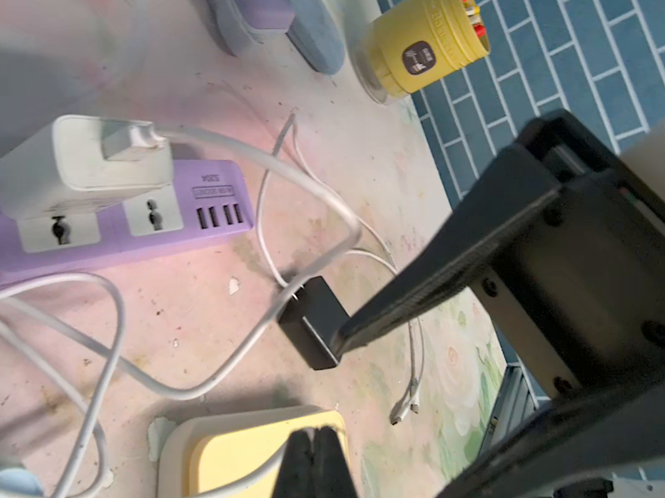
The purple power strip seen at column 211, row 188 is where the black charger block seen at column 311, row 320 has to end up. Which way does it move, left or right? -> left
So the gripper opens to 10 inches. Is the yellow cup seen at column 422, row 40 too wide for it? -> No
From the camera's view, to reach the purple power strip seen at column 211, row 188, which way must the yellow cup seen at column 422, row 40 travel horizontally? -> left
